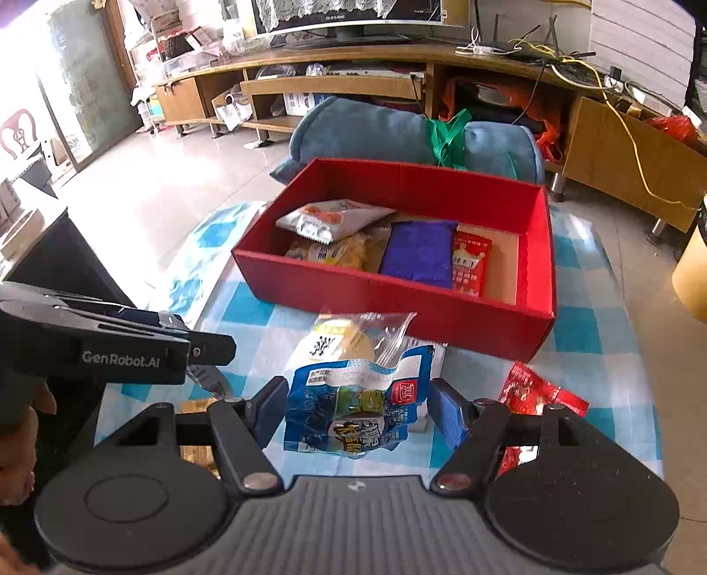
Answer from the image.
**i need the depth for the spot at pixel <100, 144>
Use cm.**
approximately 174.8 cm

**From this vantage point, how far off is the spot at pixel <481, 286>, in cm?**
approximately 29.9 cm

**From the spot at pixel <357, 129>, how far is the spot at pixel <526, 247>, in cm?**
approximately 26.1 cm

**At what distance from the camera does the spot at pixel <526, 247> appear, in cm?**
approximately 33.5 cm

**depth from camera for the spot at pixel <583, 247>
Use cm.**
approximately 32.9 cm

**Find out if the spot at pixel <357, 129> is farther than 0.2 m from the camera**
yes

